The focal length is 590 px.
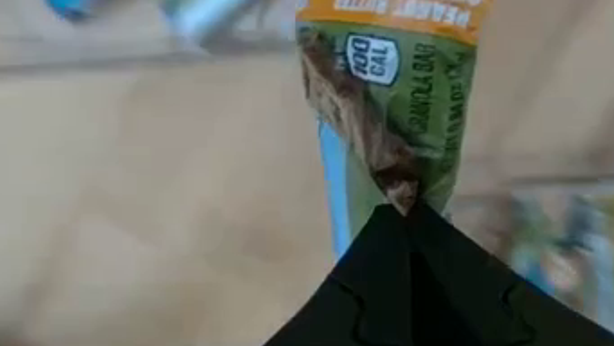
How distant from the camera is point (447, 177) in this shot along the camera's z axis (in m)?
0.112

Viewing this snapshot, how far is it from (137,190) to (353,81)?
27.0 cm

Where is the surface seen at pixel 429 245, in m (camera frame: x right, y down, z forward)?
(0.018, 0.011, 0.086)

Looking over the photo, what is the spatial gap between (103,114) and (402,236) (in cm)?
29.3

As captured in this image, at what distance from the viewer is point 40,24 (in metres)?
0.338

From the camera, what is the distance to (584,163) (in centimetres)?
31.7

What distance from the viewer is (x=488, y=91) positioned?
1.034 feet

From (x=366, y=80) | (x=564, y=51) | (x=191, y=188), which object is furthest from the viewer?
(x=191, y=188)

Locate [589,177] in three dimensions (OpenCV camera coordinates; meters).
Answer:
(0.159, 0.003, 0.318)

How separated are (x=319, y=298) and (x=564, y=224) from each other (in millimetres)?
284

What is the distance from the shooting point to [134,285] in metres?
0.370

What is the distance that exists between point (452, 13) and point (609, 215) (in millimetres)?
264

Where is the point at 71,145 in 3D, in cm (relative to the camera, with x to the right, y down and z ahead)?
(-13.9, -1.7, 35.4)

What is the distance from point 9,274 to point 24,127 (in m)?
0.095

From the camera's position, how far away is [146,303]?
37.2 cm

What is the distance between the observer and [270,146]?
0.338 m

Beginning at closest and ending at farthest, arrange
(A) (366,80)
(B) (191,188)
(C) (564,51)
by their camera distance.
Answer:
(A) (366,80) → (C) (564,51) → (B) (191,188)

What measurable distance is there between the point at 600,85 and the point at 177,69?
0.776 ft

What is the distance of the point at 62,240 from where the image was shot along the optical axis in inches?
14.54

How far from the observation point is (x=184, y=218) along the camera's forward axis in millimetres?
356

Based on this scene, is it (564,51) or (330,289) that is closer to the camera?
(330,289)

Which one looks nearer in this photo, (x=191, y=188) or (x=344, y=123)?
(x=344, y=123)
